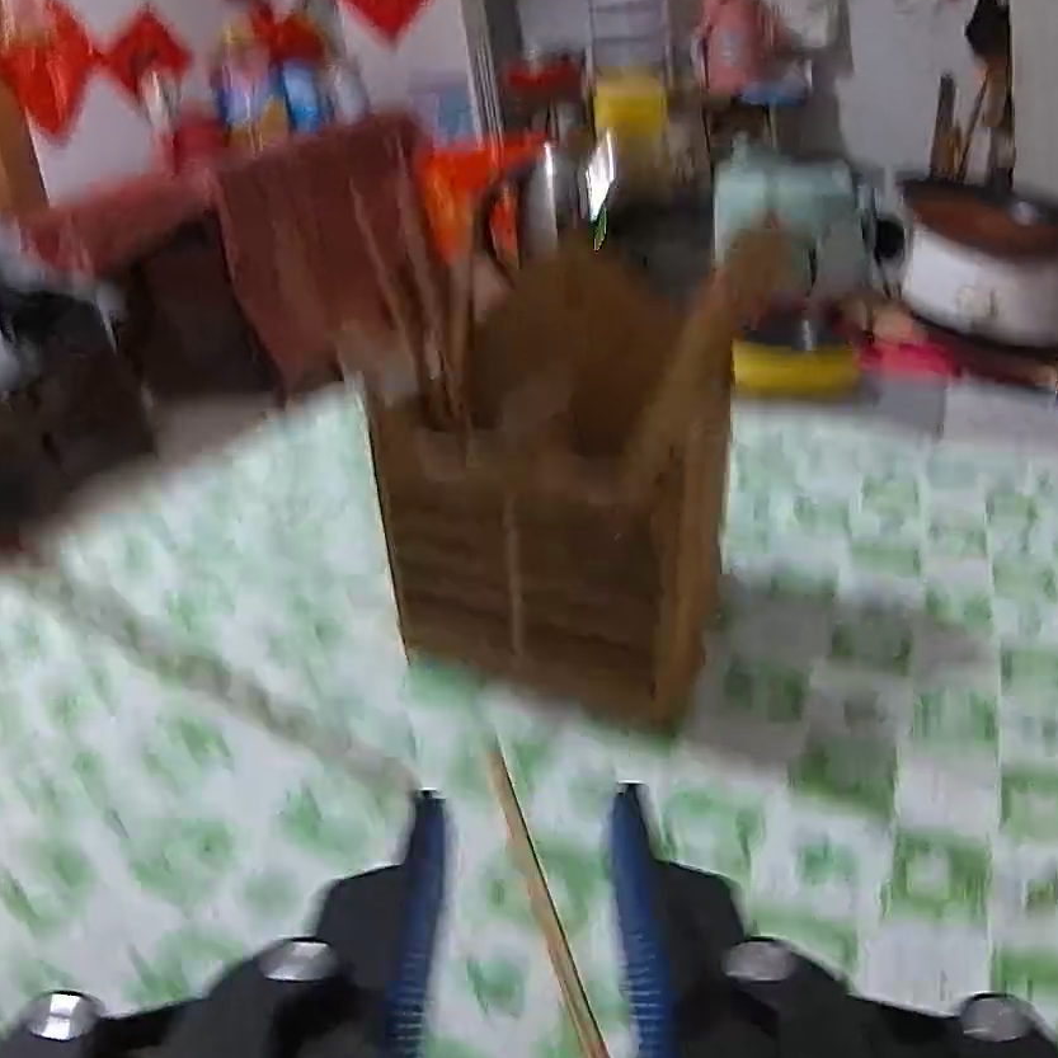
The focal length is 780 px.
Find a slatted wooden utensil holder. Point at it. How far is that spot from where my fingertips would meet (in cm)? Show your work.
Where the fingertips would meet: at (534, 830), depth ≈ 12.9 cm
Slatted wooden utensil holder: at (551, 532), depth ≈ 31.4 cm
Forward = object depth - fingertip depth = 31.4 - 12.9 = 18.5 cm
Right of the fingertips ≈ 0.8 cm
Down from the fingertips ≈ -7.0 cm
Distance = √(forward² + right² + down²) = √(18.5² + 0.8² + (-7.0)²) = 19.8 cm
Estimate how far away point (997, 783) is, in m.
0.29
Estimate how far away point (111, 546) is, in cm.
53.3
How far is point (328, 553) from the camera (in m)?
0.50
